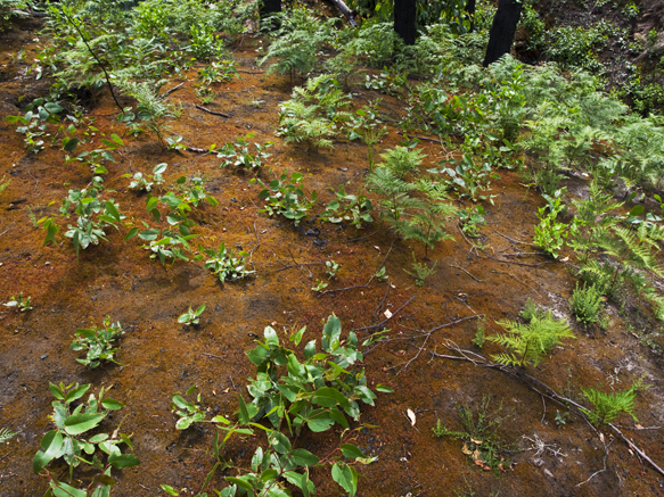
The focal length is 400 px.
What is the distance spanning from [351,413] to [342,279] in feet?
3.43

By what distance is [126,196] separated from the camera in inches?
131

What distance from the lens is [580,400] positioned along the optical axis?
7.48ft

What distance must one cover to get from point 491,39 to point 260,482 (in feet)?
25.8

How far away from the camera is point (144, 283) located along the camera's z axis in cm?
270

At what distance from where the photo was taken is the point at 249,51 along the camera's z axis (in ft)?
22.1

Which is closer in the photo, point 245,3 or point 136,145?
point 136,145

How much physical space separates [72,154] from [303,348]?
2.92 m

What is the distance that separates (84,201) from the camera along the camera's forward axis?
9.43 feet

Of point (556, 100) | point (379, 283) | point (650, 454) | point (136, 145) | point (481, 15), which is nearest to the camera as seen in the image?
point (650, 454)

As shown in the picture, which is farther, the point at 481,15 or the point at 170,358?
the point at 481,15

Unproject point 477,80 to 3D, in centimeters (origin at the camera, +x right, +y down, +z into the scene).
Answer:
(230, -266, 598)

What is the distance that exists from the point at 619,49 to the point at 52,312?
15046 millimetres

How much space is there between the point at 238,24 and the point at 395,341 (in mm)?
6674

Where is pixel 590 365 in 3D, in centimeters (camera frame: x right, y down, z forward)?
(160, 71, 248)

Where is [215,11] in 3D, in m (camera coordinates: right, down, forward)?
(-1.98, -4.08, 6.61)

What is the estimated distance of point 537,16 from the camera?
1234cm

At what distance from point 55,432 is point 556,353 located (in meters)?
2.64

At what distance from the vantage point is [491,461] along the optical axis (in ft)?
6.48

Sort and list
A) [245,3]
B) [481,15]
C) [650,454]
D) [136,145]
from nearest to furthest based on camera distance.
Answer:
[650,454] < [136,145] < [245,3] < [481,15]

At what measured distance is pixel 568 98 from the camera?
17.5ft

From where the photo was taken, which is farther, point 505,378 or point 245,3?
point 245,3

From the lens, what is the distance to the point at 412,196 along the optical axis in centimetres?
383
